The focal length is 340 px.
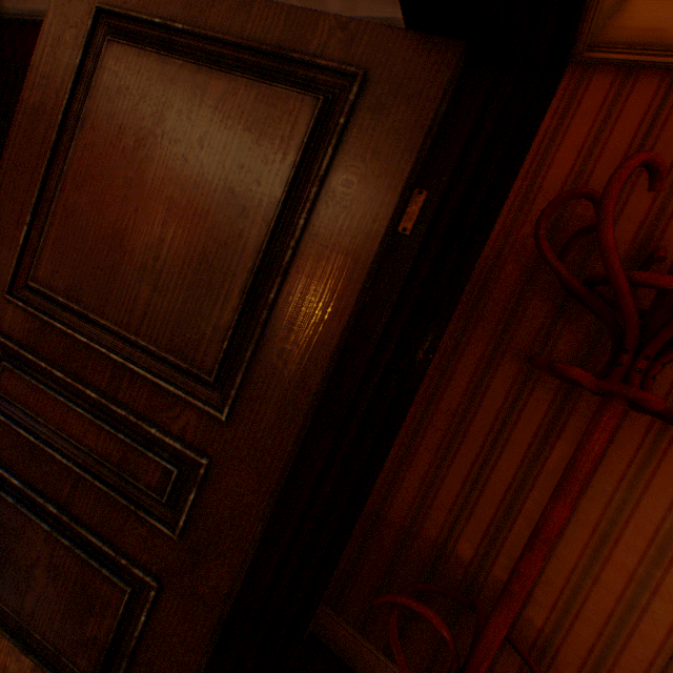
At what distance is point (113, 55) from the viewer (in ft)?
3.16

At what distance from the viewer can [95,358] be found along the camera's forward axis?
991 millimetres

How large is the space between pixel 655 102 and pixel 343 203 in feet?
4.92

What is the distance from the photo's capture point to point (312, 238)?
827 millimetres

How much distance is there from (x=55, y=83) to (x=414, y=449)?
74.7 inches

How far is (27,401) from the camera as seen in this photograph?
41.1 inches

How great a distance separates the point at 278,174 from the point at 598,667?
208cm

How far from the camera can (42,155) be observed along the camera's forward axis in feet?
3.41

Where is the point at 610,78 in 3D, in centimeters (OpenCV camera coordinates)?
(115, -108, 141)

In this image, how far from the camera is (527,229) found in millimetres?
1492

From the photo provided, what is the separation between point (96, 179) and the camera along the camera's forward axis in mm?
979

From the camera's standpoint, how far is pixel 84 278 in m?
0.99

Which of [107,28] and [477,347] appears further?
[477,347]

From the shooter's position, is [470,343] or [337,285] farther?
[470,343]

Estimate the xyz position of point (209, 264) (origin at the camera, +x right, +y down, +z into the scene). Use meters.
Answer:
(-0.33, -0.19, 0.89)

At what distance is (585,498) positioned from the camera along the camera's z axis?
134 cm

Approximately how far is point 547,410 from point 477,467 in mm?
384

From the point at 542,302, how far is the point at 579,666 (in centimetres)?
144

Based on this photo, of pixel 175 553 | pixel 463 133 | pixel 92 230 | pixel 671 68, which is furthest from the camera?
pixel 671 68

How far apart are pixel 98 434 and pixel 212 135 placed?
35.4 inches

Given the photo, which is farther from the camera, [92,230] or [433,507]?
[433,507]

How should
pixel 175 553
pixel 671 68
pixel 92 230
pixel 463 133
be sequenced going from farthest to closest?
pixel 671 68, pixel 92 230, pixel 175 553, pixel 463 133

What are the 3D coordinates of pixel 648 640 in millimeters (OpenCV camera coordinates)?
(1151, 1124, 1242)
